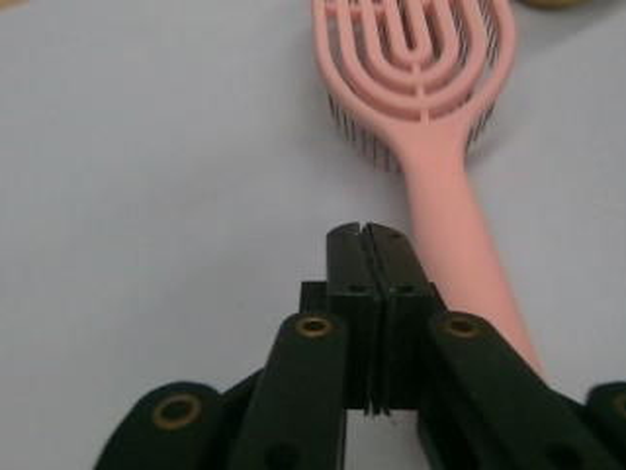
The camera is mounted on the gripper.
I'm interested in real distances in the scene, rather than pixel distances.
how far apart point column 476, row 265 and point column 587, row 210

73 mm.

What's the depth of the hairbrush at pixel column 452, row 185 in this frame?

135 mm.

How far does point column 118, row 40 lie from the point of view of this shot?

224 mm.

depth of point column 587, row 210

155 mm.

